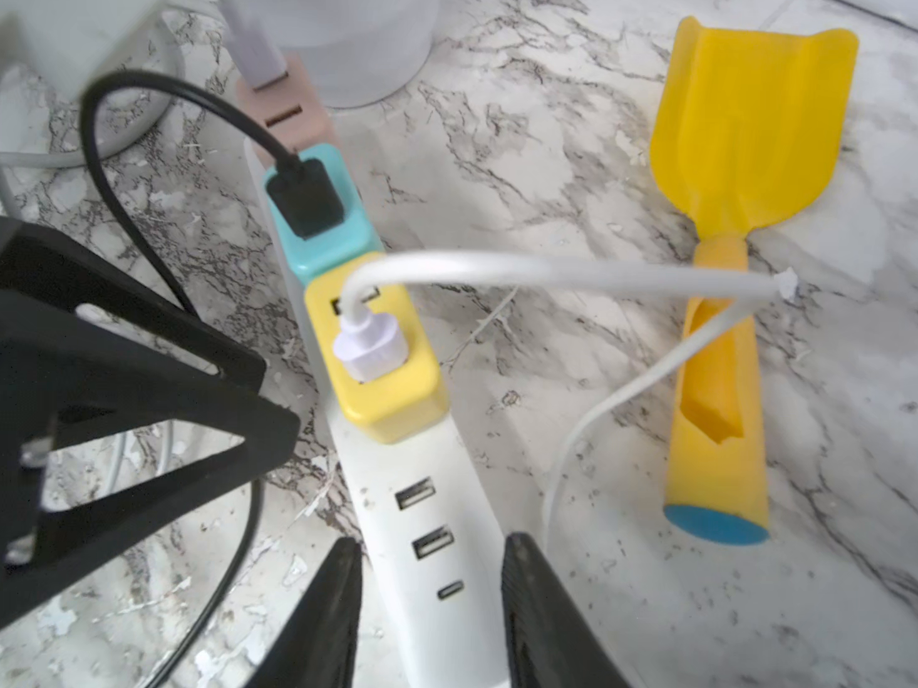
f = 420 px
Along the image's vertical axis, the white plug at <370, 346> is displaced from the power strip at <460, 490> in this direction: up.
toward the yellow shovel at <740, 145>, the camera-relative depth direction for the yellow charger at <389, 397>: farther
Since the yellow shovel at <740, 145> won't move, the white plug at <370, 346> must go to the right in the image to meet it.
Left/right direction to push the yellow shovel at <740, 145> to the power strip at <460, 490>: left.
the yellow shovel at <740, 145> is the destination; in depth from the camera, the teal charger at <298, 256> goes farther
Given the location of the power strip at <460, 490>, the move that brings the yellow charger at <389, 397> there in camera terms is 2.0 cm right, 3.3 cm down and 3.4 cm forward.
